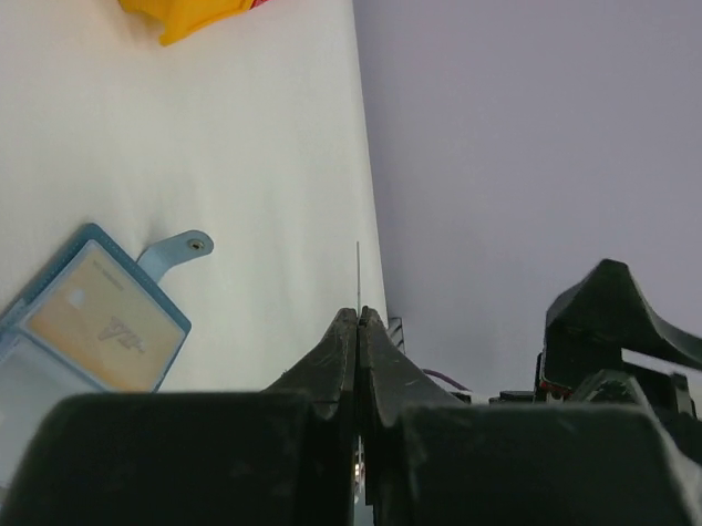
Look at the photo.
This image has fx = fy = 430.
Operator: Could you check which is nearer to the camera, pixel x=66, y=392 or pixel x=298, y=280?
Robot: Pixel x=66, y=392
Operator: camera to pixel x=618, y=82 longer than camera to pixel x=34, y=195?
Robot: Yep
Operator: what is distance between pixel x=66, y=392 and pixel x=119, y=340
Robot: 40 millimetres
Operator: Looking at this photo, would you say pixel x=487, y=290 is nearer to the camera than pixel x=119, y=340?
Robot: Nope
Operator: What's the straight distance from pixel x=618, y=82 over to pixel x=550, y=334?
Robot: 558 millimetres
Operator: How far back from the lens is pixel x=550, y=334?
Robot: 287 millimetres
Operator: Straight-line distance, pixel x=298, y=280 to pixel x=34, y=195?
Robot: 284 millimetres
